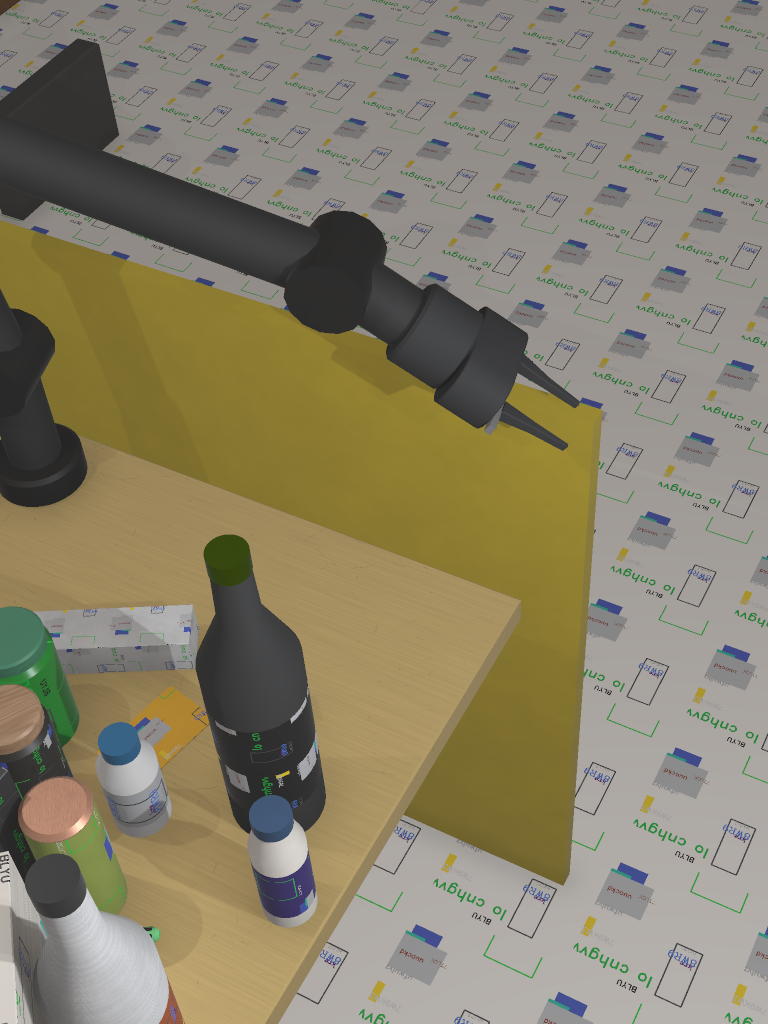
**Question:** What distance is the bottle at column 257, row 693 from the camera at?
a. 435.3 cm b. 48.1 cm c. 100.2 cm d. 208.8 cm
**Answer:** c.

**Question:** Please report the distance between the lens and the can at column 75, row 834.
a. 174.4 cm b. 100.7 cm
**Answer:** b.

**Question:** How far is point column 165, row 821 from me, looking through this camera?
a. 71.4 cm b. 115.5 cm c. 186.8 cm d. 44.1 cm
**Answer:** b.

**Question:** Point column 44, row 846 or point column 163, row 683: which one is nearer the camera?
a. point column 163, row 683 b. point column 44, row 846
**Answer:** b.

